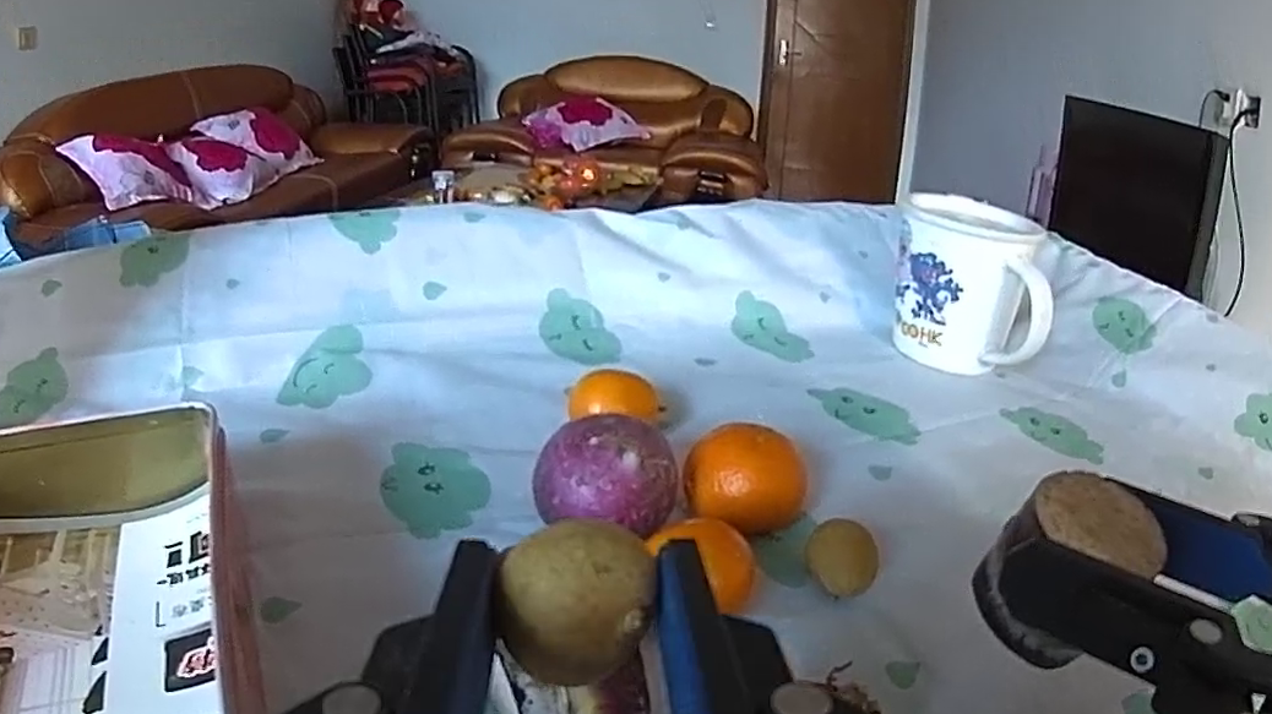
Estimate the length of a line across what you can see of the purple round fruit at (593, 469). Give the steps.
Real size: about 4.8 cm
Edge pixels: (537, 461), (677, 483)
Size in the image = sqrt((677 - 537)^2 + (483 - 461)^2) = 142 px
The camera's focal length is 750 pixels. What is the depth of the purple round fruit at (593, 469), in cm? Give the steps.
Depth = focal length * real size / size in the image = 750 * 4.8 / 142 = 25.4 cm
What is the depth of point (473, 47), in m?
4.173
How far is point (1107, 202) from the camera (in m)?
1.521
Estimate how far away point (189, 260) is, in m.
0.396
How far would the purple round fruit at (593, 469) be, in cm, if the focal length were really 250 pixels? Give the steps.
Depth = focal length * real size / size in the image = 250 * 4.8 / 142 = 8.5 cm
